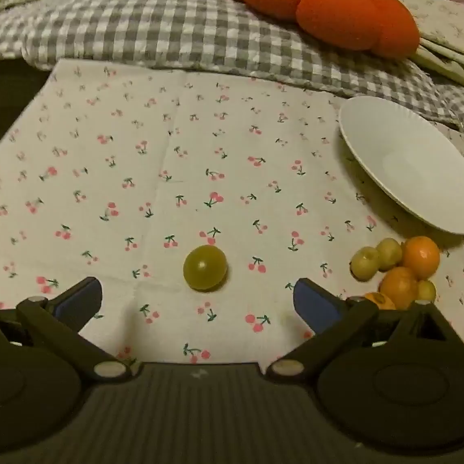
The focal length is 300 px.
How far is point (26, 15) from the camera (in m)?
0.383
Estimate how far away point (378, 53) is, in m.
0.368
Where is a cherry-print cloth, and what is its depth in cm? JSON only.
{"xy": [124, 168], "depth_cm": 26.8}
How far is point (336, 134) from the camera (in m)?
0.329
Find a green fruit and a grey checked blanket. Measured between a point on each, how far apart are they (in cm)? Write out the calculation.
Green fruit: at (206, 265), depth ~ 19.7 cm
Grey checked blanket: at (176, 19), depth ~ 36.5 cm
Difference across the image ~ 30.5 cm
Depth difference = 36.5 - 19.7 = 16.8 cm
Distance = sqrt(difference across the image**2 + depth difference**2) = sqrt(30.5**2 + 16.8**2) = 34.8 cm
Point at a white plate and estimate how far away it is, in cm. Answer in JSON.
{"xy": [413, 162], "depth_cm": 31.2}
